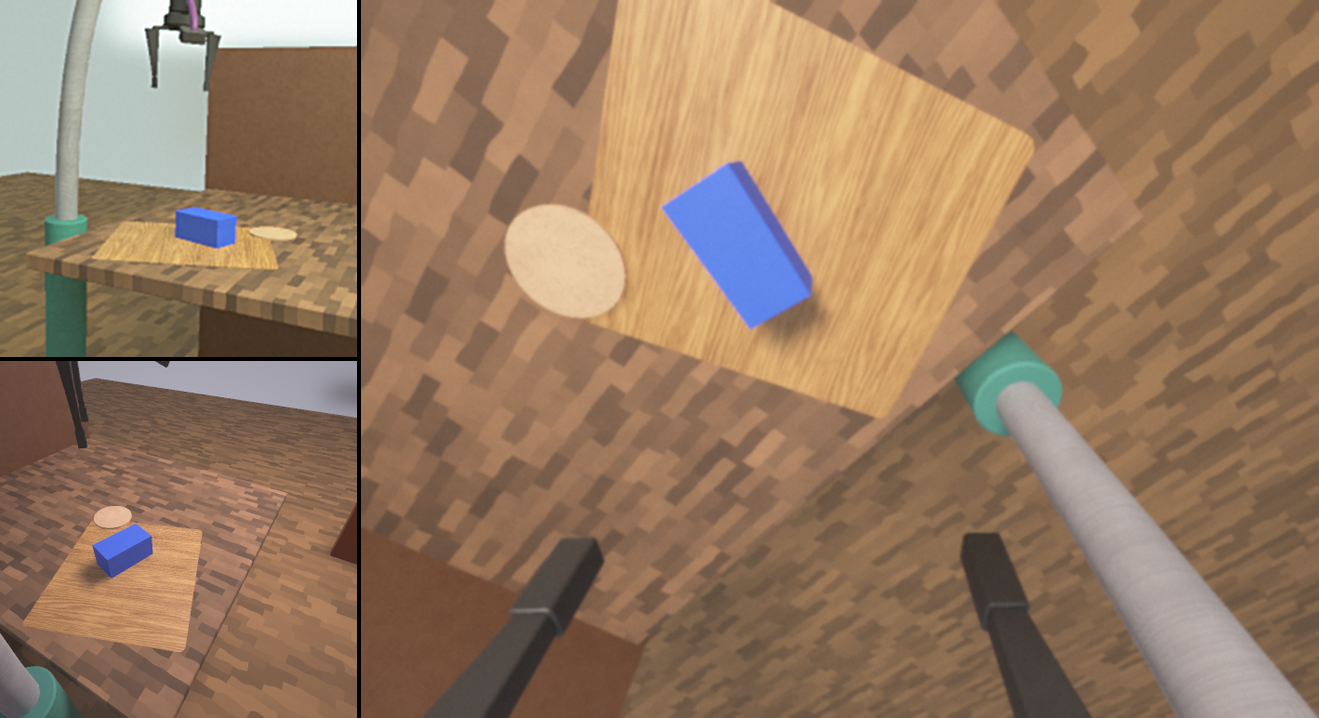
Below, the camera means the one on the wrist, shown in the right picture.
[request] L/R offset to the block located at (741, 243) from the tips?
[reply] Maybe 5.6 cm left.
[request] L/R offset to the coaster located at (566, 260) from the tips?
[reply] Maybe 22.2 cm left.
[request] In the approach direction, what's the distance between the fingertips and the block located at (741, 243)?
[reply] 24.1 cm forward.
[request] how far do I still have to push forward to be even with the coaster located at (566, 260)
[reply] About 28.9 cm.
